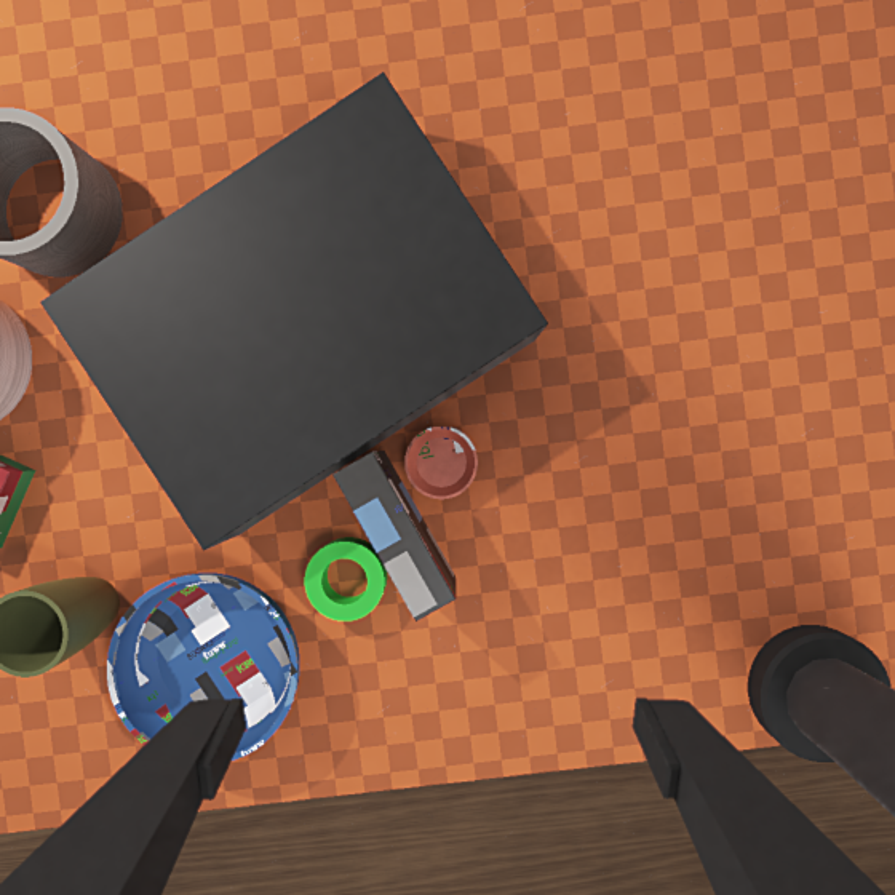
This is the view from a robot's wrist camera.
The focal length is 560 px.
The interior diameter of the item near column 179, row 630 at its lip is 11.9 cm.
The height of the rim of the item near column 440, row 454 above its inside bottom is 1.0 cm.
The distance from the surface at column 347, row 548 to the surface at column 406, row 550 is 6.1 cm.
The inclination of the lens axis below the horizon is 89 degrees.
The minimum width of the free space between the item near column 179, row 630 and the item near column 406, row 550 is 8.1 cm.
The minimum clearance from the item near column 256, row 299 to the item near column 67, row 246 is 3.6 cm.
